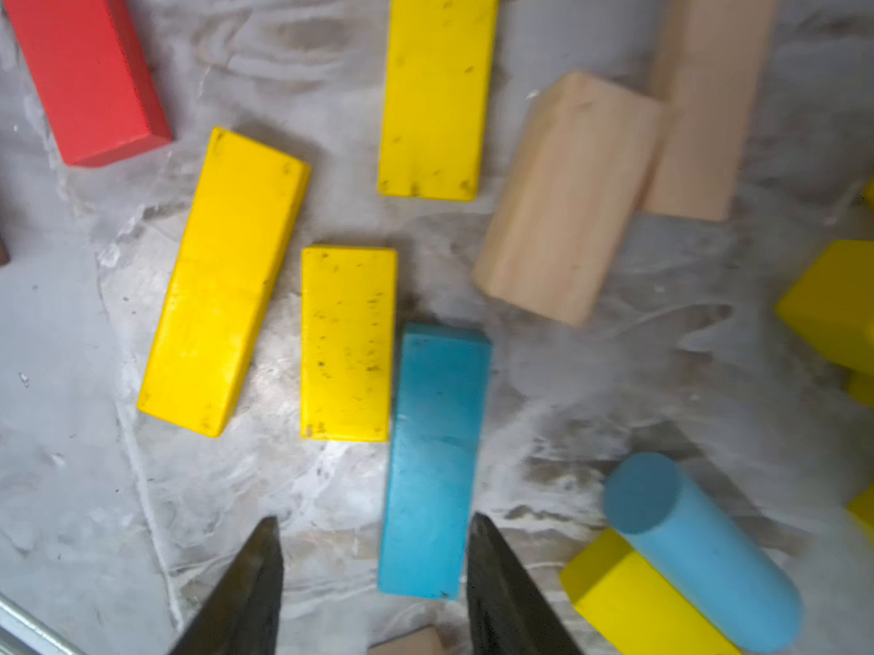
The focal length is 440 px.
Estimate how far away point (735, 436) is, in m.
0.158
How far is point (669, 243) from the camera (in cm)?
14.7
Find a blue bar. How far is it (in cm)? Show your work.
Location: (435, 457)
Edges: (412, 596), (446, 326)
Apparent span = √((446 - 412)² + (596 - 326)²) = 272 px
Real span ≈ 9.1 cm
Distance = focal length × real span / apparent span = 440 × 9.1 / 272 = 14.7 cm
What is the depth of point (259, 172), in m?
0.131
